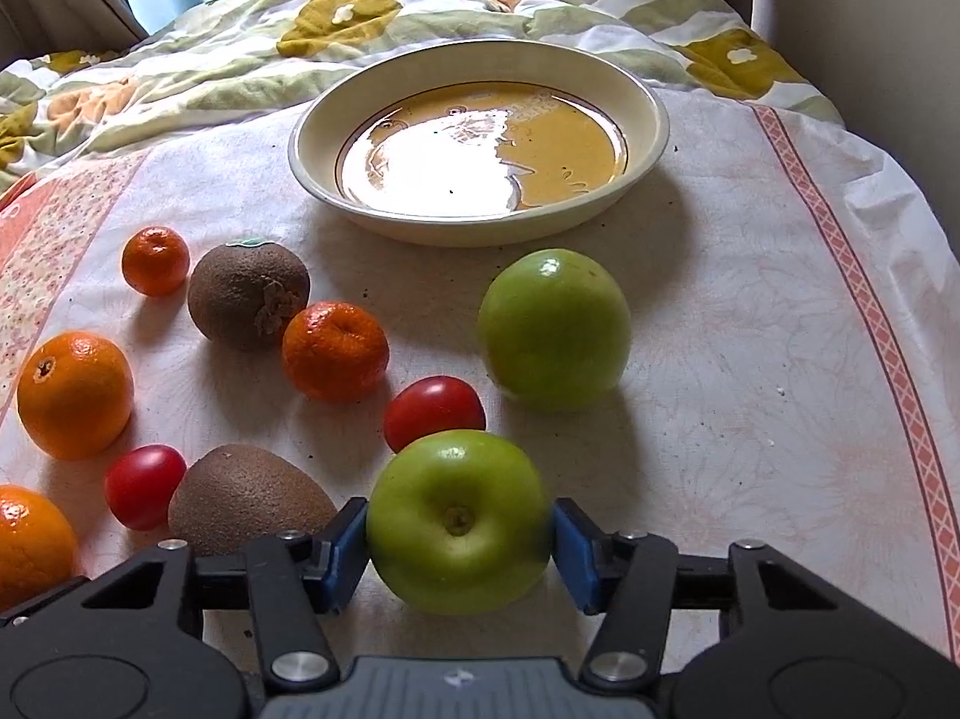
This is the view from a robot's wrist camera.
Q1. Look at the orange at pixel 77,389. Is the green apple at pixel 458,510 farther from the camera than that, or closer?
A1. Closer.

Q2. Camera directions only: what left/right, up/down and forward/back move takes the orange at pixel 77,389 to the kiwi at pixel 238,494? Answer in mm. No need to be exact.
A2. Right: 90 mm, down: 31 mm, back: 30 mm.

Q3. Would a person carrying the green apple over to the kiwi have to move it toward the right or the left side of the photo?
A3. Left.

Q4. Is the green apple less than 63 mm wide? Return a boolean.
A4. True

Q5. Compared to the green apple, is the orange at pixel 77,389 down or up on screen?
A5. Up.

